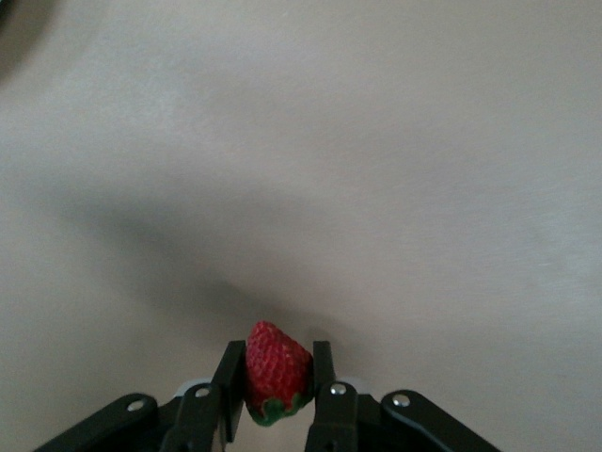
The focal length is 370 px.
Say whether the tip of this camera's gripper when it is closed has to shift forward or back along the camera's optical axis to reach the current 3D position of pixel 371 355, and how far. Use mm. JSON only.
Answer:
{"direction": "forward", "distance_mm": 20}

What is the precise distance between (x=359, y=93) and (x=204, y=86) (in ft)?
0.283

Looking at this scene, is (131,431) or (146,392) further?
(146,392)

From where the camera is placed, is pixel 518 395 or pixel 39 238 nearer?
pixel 518 395

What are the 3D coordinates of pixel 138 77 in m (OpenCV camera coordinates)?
(-0.096, -0.087, 0.210)

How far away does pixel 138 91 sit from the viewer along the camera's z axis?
210 mm

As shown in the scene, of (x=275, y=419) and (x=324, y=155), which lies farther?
(x=324, y=155)

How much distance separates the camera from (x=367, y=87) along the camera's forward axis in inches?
7.49

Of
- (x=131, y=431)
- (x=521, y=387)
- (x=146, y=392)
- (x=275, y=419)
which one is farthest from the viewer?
(x=146, y=392)

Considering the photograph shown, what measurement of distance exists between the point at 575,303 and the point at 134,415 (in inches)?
7.56

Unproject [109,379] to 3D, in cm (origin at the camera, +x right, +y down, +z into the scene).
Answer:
(-11.1, 8.8, 20.7)

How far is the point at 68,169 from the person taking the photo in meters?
0.215

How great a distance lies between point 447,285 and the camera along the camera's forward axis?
178mm

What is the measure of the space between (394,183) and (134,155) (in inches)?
5.77

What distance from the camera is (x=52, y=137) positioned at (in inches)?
8.57

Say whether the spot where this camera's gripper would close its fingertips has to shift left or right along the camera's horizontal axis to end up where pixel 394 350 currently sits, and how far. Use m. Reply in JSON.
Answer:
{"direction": "right", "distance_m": 0.057}

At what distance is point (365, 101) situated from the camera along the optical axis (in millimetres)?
190

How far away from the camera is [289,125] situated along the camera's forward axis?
0.635ft

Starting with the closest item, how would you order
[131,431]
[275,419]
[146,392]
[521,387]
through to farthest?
1. [131,431]
2. [275,419]
3. [521,387]
4. [146,392]

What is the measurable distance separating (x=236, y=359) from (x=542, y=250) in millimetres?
149

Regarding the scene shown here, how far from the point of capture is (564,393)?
0.172 meters

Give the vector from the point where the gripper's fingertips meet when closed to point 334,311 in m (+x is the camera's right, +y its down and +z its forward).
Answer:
(0.027, -0.017, 0.023)

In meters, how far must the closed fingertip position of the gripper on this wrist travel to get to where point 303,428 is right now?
0.045

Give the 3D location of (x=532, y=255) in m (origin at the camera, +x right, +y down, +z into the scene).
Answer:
(0.111, 0.014, 0.174)

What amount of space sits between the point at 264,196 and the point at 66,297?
5.28 inches

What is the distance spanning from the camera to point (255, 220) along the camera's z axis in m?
0.195

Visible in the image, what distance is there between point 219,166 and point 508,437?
20.0cm
